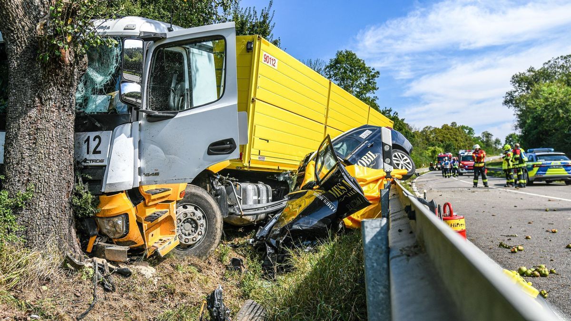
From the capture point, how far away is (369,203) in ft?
14.5

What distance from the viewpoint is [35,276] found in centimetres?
344

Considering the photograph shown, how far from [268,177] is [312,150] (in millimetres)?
1656

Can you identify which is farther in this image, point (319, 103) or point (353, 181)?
point (319, 103)

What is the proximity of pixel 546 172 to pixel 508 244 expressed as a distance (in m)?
13.0

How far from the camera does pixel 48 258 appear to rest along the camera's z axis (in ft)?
12.0

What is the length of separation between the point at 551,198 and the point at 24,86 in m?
11.2

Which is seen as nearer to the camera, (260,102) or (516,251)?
(516,251)

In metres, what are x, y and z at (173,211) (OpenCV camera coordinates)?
(-1.25, 0.57, 4.62)

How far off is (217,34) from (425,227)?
4.10 meters

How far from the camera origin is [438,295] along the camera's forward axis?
108 cm

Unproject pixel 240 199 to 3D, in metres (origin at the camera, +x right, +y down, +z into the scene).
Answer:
(-0.66, 0.56, 6.04)

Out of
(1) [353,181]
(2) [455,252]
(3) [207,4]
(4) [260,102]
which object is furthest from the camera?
(3) [207,4]

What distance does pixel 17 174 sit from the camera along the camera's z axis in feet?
12.6

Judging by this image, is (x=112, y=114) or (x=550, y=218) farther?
(x=550, y=218)

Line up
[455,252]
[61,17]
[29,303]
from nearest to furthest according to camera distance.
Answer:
1. [455,252]
2. [29,303]
3. [61,17]

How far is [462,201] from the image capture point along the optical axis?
10406 millimetres

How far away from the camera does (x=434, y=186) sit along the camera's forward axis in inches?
698

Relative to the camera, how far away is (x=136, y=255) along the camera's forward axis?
4.43 metres

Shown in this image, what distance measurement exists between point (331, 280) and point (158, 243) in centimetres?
203

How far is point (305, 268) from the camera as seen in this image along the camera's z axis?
3850 mm

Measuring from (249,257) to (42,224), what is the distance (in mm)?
2262

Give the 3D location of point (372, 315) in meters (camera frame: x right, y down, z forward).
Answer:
(0.33, 0.59, 1.59)
